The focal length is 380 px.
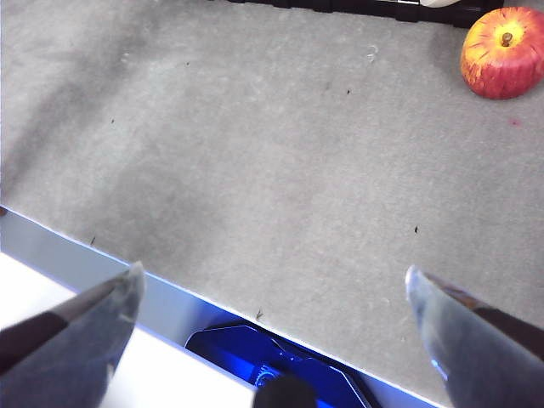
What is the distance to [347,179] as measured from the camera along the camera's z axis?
15.18 inches

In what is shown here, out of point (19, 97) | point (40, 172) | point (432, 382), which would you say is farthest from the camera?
point (19, 97)

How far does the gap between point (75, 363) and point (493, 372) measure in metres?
0.099

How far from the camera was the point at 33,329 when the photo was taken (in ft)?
0.282

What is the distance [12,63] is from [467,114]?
69.1 cm

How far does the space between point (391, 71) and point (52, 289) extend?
1.494ft

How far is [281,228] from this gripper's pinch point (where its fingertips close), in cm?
25.4

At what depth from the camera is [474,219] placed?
0.337m

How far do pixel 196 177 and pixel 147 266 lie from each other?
11.2cm

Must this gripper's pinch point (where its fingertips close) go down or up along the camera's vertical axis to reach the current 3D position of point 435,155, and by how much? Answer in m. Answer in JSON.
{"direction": "up", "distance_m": 0.071}

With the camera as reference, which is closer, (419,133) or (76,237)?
(419,133)

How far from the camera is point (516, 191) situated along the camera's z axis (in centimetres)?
33.6

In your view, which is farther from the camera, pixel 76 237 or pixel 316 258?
pixel 76 237

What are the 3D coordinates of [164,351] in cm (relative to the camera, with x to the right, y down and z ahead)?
(-11.4, 14.9, 38.4)

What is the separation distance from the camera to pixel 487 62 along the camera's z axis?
1.112 feet

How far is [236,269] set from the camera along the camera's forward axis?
0.386 m

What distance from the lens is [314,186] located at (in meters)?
0.393

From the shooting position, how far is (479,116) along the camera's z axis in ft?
1.223

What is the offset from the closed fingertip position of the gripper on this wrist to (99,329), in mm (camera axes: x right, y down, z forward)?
(-47, 7, -33)

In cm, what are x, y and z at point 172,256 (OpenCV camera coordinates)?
(-11.4, 5.8, 41.2)

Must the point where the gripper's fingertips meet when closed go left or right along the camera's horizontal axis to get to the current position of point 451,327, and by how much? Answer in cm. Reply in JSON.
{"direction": "right", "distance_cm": 4.8}

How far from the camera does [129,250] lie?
43.1 centimetres

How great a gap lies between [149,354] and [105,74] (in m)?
0.395

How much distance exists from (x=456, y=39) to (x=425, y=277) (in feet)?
1.252

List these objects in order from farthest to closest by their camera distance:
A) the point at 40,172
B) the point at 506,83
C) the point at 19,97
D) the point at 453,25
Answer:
the point at 19,97
the point at 40,172
the point at 453,25
the point at 506,83

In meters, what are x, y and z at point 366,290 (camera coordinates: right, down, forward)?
(0.078, 0.078, 0.343)
